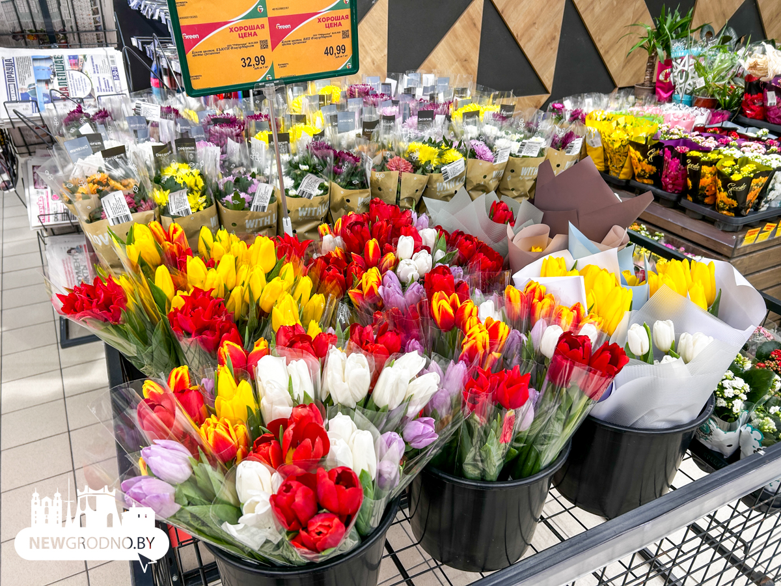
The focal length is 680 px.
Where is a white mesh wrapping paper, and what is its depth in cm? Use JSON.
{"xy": [675, 378], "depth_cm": 106.3}
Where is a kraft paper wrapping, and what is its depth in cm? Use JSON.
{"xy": [105, 237], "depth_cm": 157.9}
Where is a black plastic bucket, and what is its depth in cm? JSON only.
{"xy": [623, 464], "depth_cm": 114.7}
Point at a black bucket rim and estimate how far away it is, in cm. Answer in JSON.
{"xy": [310, 566], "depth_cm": 88.6}
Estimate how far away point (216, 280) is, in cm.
120.9
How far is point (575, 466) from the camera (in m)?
1.203
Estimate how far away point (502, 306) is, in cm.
120.1
